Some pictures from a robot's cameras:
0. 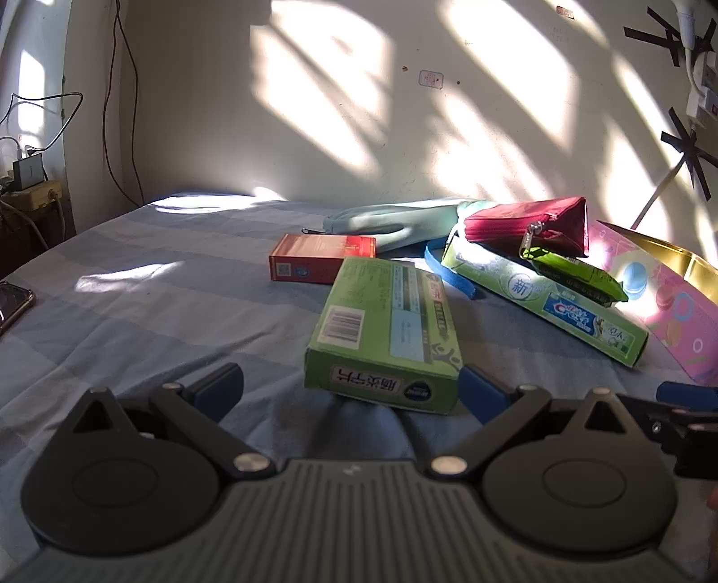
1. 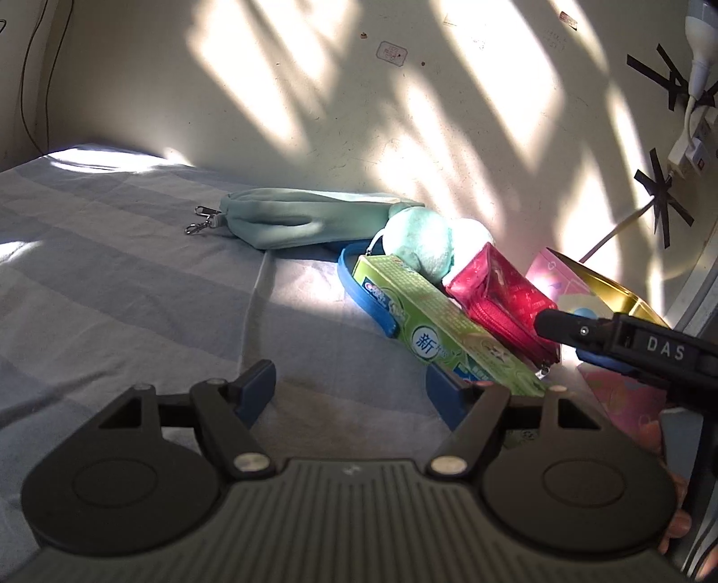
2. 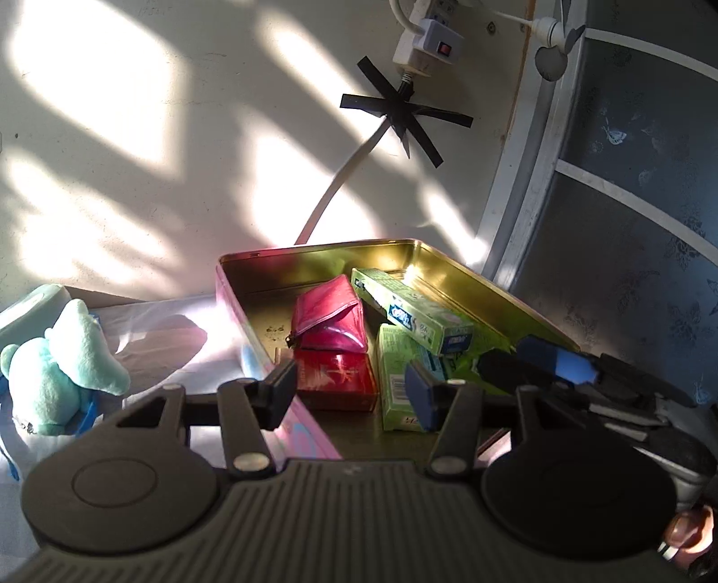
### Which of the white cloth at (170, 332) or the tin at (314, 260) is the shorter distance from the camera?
The white cloth

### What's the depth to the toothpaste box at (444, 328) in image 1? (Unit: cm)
20.3 centimeters

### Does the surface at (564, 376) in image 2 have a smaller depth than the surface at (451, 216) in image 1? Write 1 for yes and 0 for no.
1

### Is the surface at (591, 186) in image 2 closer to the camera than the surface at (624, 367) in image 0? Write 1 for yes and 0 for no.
0

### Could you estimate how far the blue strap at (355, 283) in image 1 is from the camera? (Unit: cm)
24.7 centimeters

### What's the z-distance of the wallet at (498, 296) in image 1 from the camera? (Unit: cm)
21.3 centimeters

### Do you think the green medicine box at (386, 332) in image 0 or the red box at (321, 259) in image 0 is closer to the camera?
The green medicine box

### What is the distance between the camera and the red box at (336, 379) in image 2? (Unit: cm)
27.4 centimeters

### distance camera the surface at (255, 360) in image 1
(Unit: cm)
17.0 centimeters

